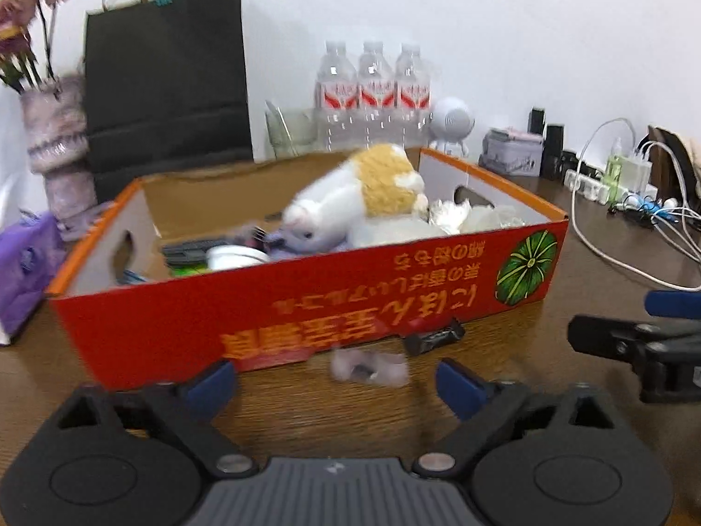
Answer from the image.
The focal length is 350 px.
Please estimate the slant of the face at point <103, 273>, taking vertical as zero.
approx. 3°
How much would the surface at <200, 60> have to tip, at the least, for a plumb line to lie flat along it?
approx. 5°
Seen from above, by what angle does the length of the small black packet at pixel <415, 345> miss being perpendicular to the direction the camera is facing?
approx. 13°
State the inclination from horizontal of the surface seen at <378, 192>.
approx. 78°
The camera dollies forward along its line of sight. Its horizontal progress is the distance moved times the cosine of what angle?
approx. 30°
